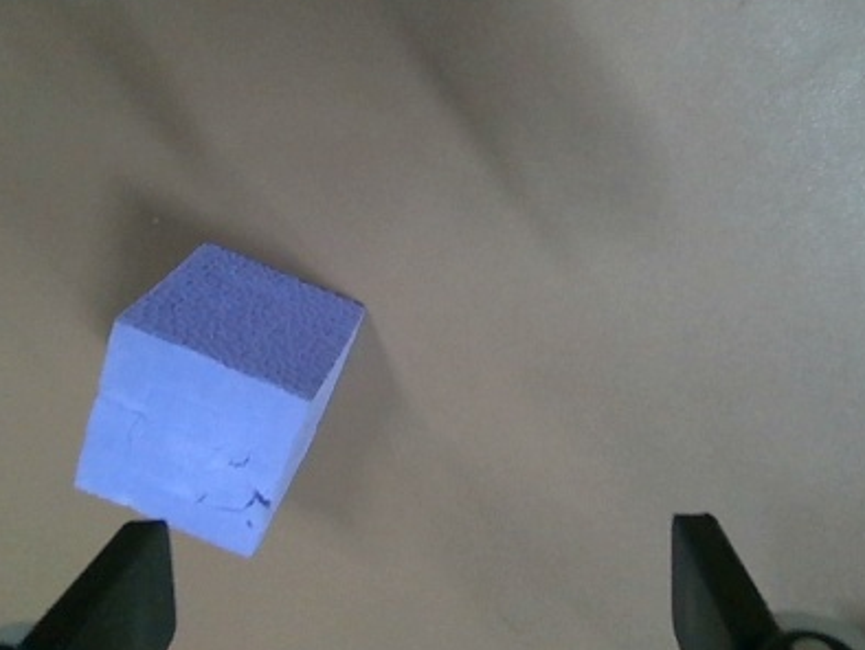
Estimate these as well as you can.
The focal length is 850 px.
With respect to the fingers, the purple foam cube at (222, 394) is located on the left.
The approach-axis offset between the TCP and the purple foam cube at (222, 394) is 73 millimetres.
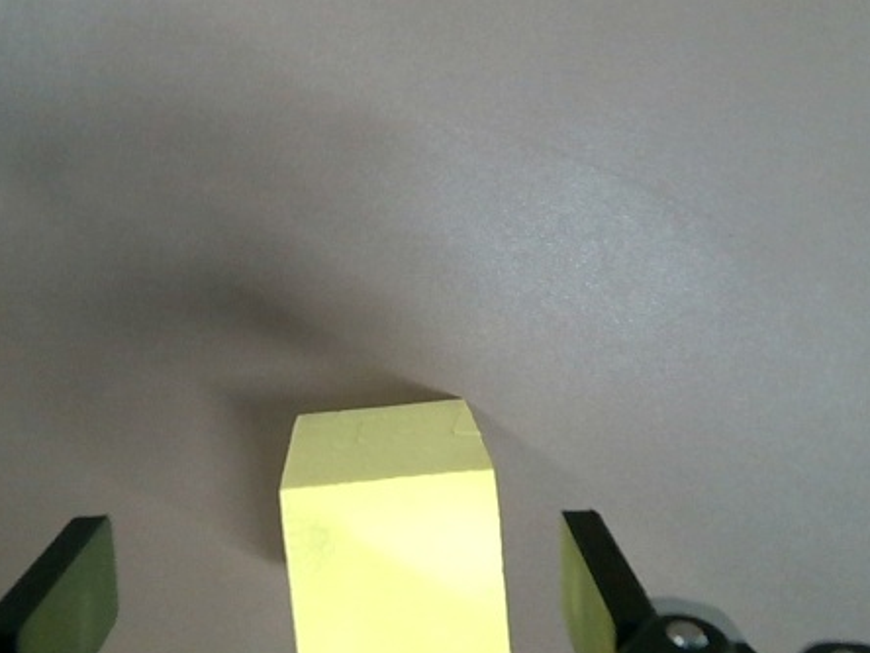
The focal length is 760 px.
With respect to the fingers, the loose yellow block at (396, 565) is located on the right.
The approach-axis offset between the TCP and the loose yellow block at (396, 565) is 38 millimetres.
